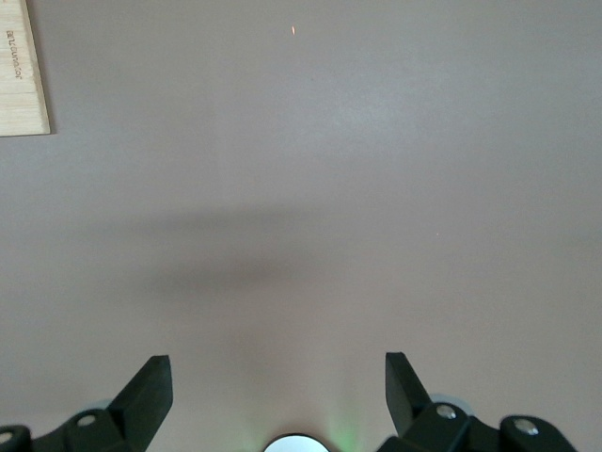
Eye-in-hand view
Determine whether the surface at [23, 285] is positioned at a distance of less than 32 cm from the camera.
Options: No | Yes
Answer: No
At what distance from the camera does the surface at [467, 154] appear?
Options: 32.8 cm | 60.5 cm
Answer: 60.5 cm
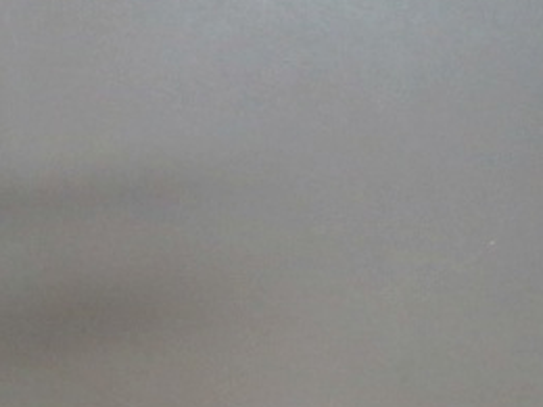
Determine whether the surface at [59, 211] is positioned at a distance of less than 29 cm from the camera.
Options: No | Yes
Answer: No
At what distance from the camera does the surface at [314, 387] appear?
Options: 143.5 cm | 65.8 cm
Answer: 65.8 cm
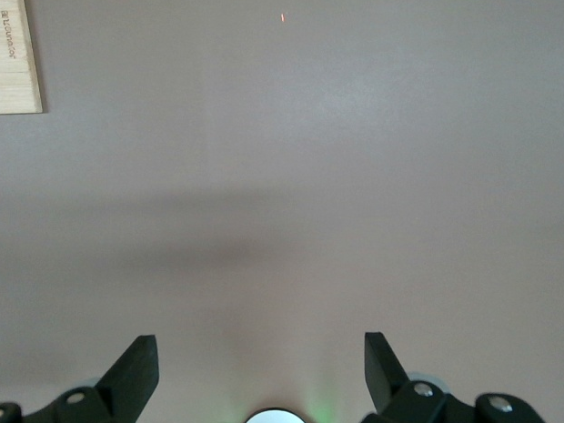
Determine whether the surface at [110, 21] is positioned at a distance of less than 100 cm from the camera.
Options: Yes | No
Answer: Yes
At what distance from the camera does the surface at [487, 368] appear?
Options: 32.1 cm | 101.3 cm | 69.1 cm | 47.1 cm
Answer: 69.1 cm
